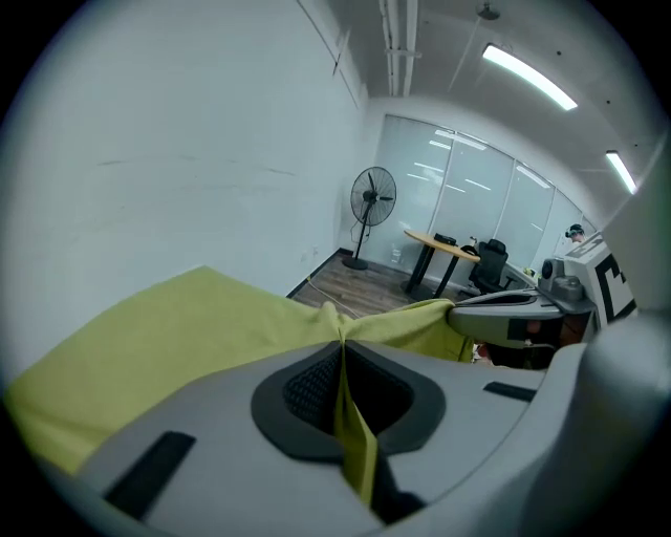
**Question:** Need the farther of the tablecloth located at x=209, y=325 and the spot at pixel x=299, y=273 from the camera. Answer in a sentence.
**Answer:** I'd go with the spot at pixel x=299, y=273.

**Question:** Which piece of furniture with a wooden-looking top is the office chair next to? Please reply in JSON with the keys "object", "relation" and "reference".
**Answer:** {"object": "office chair", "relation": "next to", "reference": "table"}

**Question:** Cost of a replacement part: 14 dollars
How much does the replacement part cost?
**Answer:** The replacement part costs 14 dollars.

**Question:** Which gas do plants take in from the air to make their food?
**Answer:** Carbon dioxide

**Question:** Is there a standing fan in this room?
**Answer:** Yes, a standing fan is near the corner of the room.

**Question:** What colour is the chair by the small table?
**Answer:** The chair is black.

